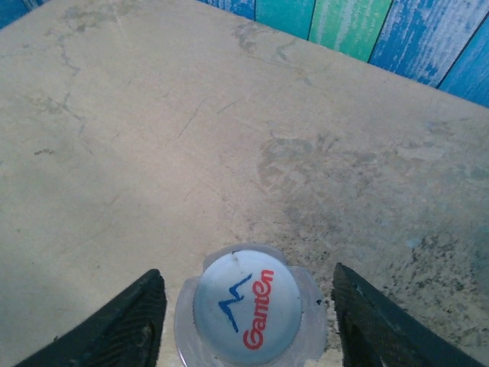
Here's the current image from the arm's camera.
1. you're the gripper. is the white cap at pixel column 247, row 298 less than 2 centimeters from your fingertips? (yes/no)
yes
